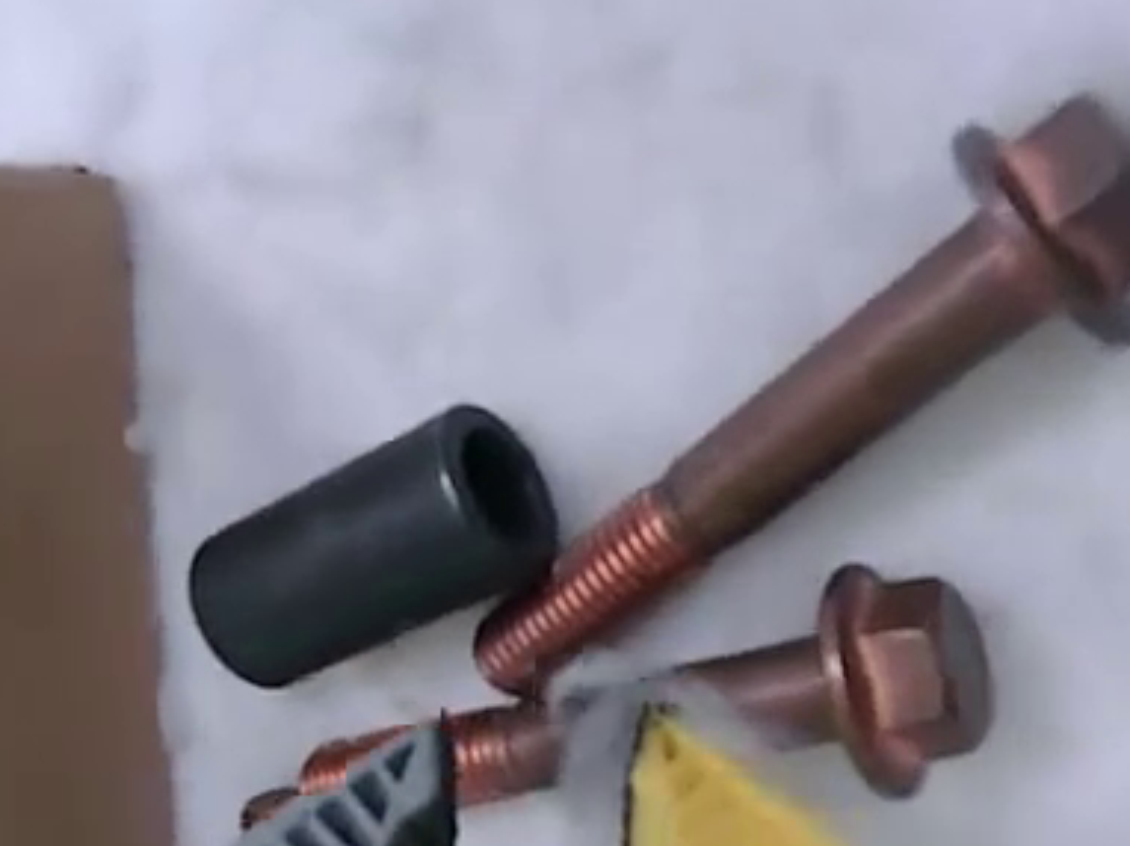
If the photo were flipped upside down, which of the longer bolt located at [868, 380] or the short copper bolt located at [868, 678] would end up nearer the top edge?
the short copper bolt

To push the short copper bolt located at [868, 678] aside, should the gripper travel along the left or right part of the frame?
right

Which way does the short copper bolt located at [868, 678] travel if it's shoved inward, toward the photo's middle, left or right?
left

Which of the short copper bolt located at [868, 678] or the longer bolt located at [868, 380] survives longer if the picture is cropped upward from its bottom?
the longer bolt

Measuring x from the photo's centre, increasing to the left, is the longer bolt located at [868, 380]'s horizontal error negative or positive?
negative

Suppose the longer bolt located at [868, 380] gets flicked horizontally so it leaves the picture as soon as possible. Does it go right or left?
right

